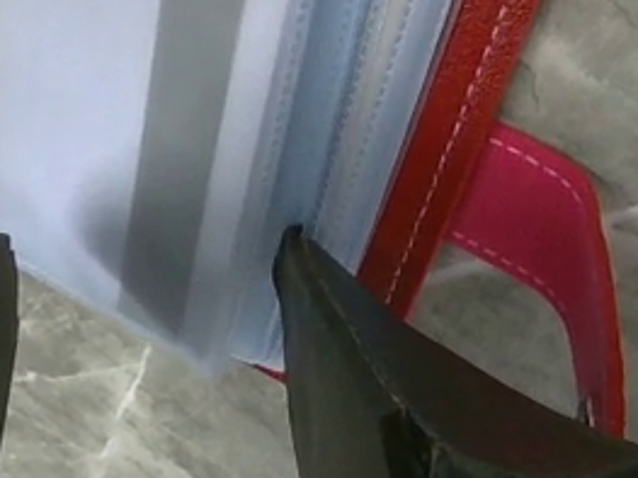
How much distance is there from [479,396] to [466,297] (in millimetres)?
67

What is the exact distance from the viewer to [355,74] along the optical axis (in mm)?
132

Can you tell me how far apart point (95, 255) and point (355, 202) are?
0.153 ft

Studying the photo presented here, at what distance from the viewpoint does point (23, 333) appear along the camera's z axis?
201 millimetres

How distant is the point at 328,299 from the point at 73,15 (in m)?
0.059

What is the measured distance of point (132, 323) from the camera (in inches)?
6.44

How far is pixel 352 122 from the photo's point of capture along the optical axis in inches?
5.35

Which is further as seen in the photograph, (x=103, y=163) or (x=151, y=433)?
(x=151, y=433)

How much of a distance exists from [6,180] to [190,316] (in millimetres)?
41

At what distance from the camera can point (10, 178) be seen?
16.0cm

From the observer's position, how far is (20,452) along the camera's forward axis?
0.728 feet

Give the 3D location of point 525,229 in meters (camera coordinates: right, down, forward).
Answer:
(0.029, -0.002, 0.143)

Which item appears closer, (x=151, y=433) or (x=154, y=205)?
(x=154, y=205)

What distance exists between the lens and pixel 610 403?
0.131 m

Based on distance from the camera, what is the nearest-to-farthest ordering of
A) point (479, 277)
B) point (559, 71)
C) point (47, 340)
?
point (559, 71)
point (479, 277)
point (47, 340)

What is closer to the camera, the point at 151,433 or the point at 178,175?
the point at 178,175

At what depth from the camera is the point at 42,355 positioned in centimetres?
20.1

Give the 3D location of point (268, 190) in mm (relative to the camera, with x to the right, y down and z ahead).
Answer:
(-8, -7, 140)

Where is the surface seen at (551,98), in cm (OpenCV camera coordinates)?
(3.1, -1.9, 13.5)

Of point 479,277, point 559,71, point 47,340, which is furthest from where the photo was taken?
point 47,340

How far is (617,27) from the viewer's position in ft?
0.416

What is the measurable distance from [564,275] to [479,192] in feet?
0.053
